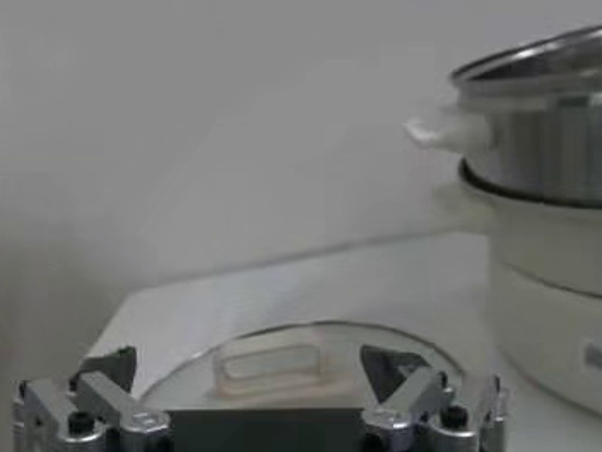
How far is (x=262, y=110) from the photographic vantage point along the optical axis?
28.11 inches

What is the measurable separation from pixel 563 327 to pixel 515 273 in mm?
47

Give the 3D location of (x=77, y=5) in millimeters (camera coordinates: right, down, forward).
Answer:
(-284, -279, 679)

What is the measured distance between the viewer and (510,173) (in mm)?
375

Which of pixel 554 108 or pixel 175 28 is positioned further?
pixel 175 28

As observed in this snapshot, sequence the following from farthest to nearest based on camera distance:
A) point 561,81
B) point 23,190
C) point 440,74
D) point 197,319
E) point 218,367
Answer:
point 23,190 → point 440,74 → point 197,319 → point 218,367 → point 561,81

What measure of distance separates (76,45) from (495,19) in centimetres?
51.0

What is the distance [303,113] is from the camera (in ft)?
2.35

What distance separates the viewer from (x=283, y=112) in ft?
2.34

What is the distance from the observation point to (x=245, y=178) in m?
0.74

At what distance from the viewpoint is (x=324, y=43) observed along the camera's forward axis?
2.260ft

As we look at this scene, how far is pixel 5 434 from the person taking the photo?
34.26 inches

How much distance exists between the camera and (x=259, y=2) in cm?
67.5

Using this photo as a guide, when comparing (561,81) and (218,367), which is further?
(218,367)

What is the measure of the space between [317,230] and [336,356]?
10.70 inches

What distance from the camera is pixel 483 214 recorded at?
40.1 cm

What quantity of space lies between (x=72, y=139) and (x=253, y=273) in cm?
30.5

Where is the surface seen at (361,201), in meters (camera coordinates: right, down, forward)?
(0.075, -0.032, 0.748)

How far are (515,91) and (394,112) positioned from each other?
1.229ft

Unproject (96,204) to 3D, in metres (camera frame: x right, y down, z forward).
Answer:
(-0.287, -0.030, 0.755)

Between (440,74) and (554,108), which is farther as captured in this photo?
(440,74)

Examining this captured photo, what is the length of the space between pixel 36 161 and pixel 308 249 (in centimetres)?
39.5

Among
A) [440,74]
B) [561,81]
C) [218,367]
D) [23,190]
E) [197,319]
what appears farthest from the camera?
[23,190]
